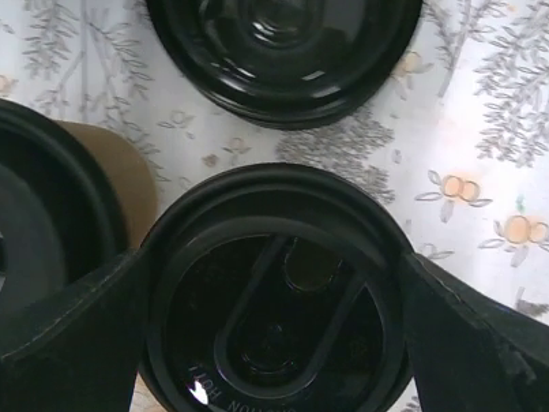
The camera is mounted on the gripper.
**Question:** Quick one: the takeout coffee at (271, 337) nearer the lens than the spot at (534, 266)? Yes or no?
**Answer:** Yes

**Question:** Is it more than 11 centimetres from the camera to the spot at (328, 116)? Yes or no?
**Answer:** Yes

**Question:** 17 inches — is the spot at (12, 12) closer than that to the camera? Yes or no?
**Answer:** Yes

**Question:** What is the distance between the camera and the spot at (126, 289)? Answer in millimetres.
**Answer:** 122 millimetres.

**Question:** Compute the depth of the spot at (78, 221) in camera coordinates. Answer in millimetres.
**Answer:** Around 151 millimetres.

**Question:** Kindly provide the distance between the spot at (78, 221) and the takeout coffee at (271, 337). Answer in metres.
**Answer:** That's roughly 0.063 metres.

